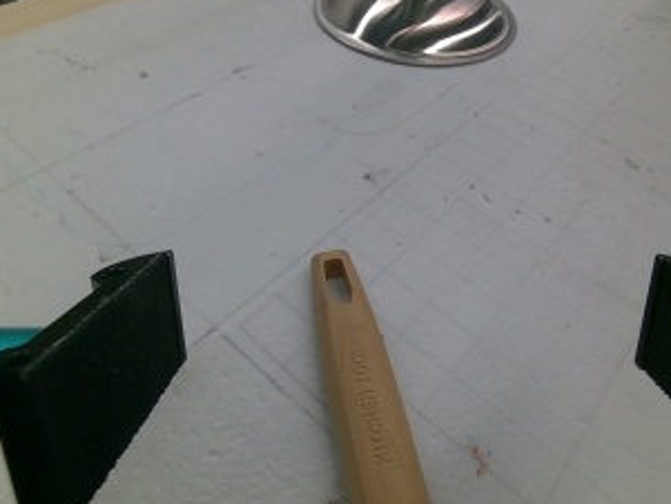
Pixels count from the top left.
How far does the spot at (371, 70) lie from the point of view of this shot? Report lengths in cm. Close to 30.1cm.
Please report the distance between the lens and the spot at (54, 268). Report lengths in cm. Around 19.9cm.
Would the spot at (547, 47) be more than 50cm from the camera in this shot? Reply YES or NO. NO
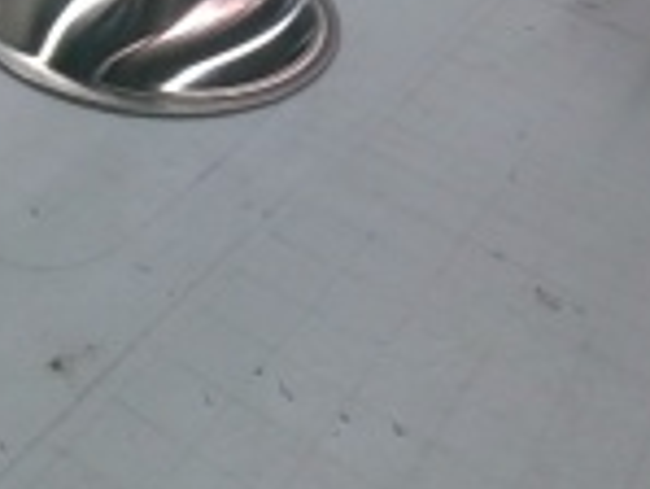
How far does the spot at (464, 277) lie from the point of view of this shot? Report lengths in cm. Close to 29.3cm.
Please report the distance between the lens and the spot at (263, 6). Report lengths in cm. Around 37.8cm.
Would the spot at (259, 237) be more than 42cm from the camera in this shot? Reply YES or NO. NO
